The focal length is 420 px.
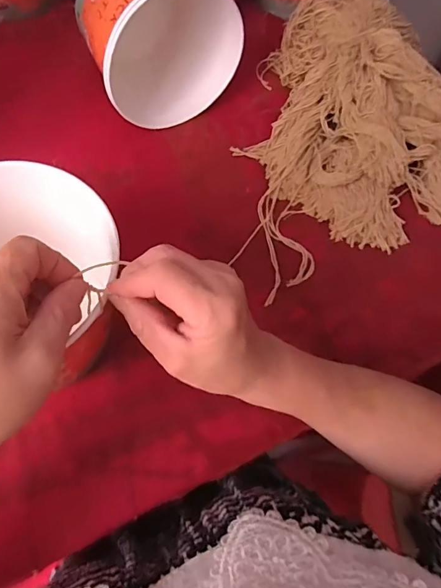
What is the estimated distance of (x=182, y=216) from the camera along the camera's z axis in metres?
0.450

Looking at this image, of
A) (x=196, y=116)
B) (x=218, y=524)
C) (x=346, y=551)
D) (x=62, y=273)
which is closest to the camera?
(x=62, y=273)

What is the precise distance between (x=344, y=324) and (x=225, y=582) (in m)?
0.258

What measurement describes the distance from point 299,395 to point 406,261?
9.52 inches

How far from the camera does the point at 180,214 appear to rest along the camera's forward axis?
45.0cm

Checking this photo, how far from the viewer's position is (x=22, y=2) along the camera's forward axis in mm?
534

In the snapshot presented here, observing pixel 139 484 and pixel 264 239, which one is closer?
pixel 139 484

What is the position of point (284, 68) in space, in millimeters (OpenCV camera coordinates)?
(83, -299, 535)

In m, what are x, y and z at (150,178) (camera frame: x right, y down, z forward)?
(-0.081, -0.134, 0.463)

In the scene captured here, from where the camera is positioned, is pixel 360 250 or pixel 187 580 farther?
pixel 360 250

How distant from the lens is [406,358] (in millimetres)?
437

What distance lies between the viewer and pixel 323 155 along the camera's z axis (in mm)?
493

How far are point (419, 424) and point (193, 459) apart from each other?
17.9 cm

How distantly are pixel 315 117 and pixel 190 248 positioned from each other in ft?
0.692

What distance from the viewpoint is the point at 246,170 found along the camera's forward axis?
48.9 cm

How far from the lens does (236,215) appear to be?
0.465m

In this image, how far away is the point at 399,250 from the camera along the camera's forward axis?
18.49 inches

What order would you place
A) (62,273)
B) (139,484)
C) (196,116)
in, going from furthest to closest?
(196,116), (139,484), (62,273)

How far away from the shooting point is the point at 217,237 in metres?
0.446

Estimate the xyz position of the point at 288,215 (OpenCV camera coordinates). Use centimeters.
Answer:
(7.4, -9.0, 47.2)

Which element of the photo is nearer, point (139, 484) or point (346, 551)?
point (346, 551)

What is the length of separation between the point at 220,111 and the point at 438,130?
25.0 cm

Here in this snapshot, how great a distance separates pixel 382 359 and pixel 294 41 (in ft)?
1.311
